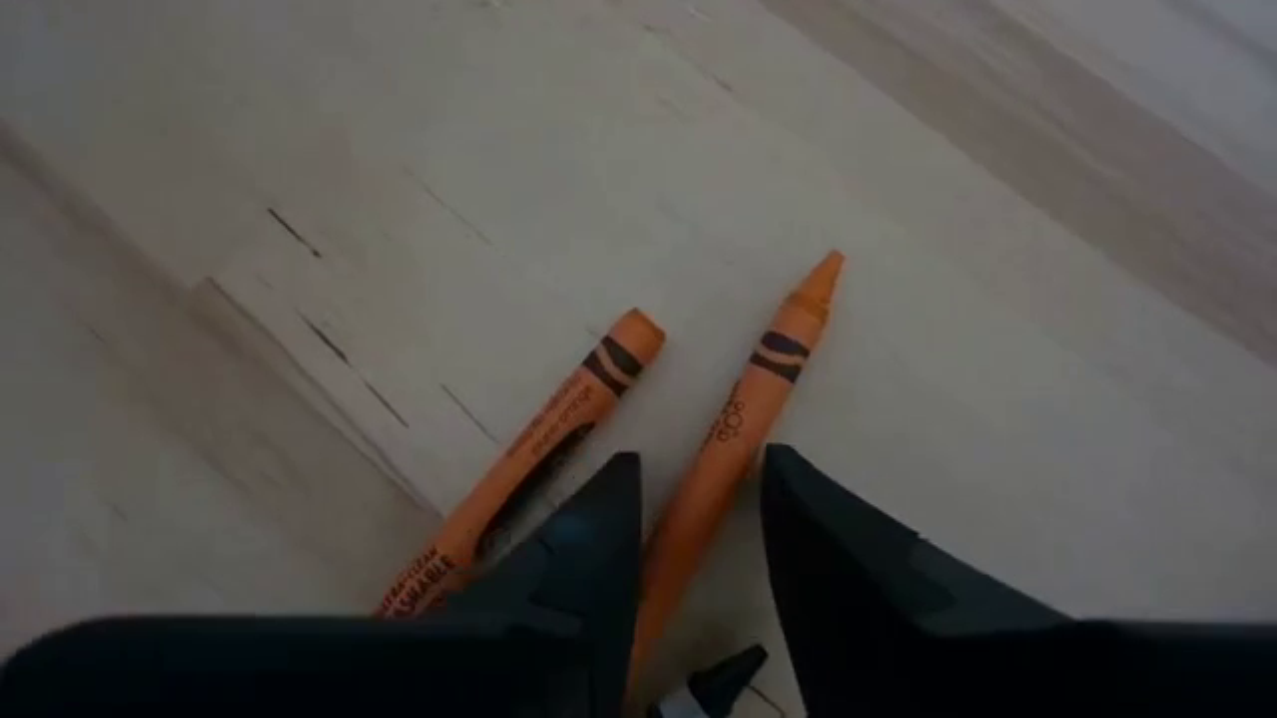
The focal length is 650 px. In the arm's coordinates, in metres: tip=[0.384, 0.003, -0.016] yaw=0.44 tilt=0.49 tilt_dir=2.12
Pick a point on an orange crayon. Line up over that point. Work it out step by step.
Orange crayon: at (699, 507)
Spot straight below the gripper: (708, 472)
Offset right in the image ≈ -0.002 m
Offset up in the image ≈ -0.004 m
Image right, in the arm's axes = (cos(yaw), sin(yaw)) = (cos(0.44), sin(0.44)) = (0.905, 0.426)
Image up, in the arm's axes = (-sin(yaw), cos(yaw)) = (-0.426, 0.905)
Move = offset right · image right + offset up · image up = -0.002 · (0.905, 0.426) + (-0.004) · (-0.426, 0.905) = (0.000, -0.004) m
Goal = tip + move = (0.384, 0.003) + (0.000, -0.004) = (0.384, -0.001) m
Length of the move = √(0.000² + (-0.004)²) = 0.004 m
Already lined up (within 0.02 m)? 0.004 < 0.02, so yes
